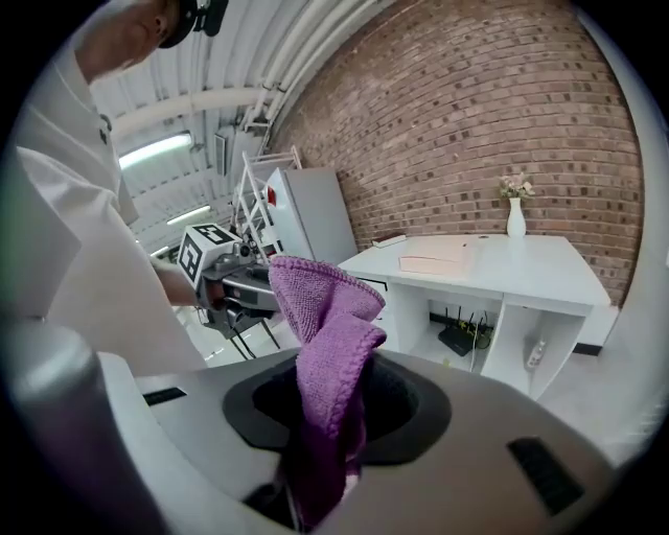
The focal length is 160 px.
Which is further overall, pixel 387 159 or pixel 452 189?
pixel 387 159

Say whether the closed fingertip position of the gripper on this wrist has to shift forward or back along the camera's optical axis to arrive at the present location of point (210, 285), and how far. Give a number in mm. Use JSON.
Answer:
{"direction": "forward", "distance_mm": 72}

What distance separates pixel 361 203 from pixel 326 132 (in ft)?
2.839

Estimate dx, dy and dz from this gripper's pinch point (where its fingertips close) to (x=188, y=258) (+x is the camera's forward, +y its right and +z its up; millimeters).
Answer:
(65, -196, 67)

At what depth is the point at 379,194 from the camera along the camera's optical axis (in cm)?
125.6

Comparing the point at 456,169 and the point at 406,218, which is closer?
the point at 456,169

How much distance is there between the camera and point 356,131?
1.106 meters

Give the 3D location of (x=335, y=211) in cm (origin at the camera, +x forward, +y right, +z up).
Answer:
(146.7, -0.5, 55.0)

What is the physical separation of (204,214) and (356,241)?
15.354ft

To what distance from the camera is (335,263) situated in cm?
150.2

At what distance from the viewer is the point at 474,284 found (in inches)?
16.98

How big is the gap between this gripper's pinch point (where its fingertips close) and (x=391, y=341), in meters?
1.087

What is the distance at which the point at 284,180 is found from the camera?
1.141 m

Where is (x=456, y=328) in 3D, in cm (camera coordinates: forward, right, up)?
(107.3, 100.1, -49.8)

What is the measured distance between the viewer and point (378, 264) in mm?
850

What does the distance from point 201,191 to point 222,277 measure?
203.76 inches

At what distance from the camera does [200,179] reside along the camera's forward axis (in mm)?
2796

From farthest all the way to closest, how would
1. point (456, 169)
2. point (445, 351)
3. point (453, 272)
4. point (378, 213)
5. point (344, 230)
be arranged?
1. point (344, 230)
2. point (378, 213)
3. point (445, 351)
4. point (456, 169)
5. point (453, 272)

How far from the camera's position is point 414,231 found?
1.158 metres

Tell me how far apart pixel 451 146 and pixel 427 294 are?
106.8 centimetres

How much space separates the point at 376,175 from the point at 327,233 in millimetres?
670

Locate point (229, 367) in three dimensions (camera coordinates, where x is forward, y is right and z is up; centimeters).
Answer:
(6.4, -5.4, -5.1)

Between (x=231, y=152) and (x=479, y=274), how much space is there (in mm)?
3556

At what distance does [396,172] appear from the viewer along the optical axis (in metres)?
1.052

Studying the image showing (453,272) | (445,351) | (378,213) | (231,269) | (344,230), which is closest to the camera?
(231,269)

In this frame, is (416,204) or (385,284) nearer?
(385,284)

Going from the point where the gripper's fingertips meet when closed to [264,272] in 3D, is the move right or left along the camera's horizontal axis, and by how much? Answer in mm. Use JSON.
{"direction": "left", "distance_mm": 108}
